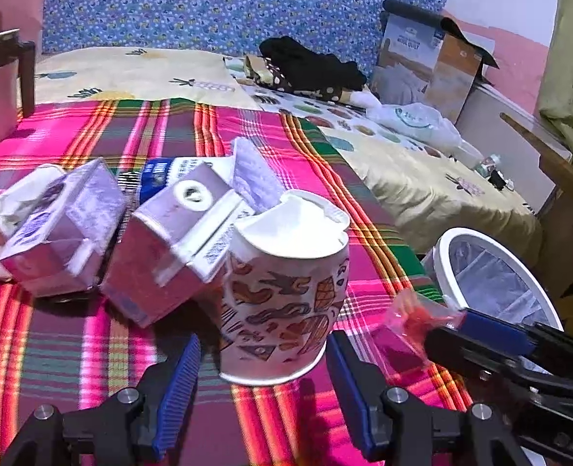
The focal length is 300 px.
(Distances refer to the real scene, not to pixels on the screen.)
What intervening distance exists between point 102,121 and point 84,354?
11.79 inches

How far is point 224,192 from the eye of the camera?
12.8 cm

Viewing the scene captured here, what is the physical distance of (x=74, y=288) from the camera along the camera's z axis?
4.63 inches

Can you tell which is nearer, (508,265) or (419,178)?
(508,265)

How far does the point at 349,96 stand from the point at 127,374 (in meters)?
1.145

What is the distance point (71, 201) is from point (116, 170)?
13.0 cm

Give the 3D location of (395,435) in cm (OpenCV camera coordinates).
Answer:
(2.9, 5.0, 6.0)

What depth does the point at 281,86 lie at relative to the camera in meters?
0.960

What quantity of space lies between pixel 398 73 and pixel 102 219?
1420mm

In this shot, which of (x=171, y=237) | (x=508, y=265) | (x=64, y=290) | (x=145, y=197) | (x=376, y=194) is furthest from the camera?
(x=376, y=194)

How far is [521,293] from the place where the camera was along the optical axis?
13.13 inches

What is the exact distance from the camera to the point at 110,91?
23.76 inches

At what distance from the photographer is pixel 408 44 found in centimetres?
107.2

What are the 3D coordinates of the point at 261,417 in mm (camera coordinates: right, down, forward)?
(-11, 86, 121)

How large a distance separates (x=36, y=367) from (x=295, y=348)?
129 millimetres

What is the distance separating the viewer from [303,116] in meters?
0.765

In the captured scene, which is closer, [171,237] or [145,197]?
[171,237]

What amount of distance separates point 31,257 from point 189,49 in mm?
1339

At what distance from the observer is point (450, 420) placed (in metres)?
0.065

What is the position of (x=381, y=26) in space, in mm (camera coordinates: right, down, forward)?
(493, -1052, 1209)

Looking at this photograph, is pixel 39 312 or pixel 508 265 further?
pixel 508 265

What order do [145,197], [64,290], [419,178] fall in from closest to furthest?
1. [64,290]
2. [145,197]
3. [419,178]

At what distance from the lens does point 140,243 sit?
3.92 inches
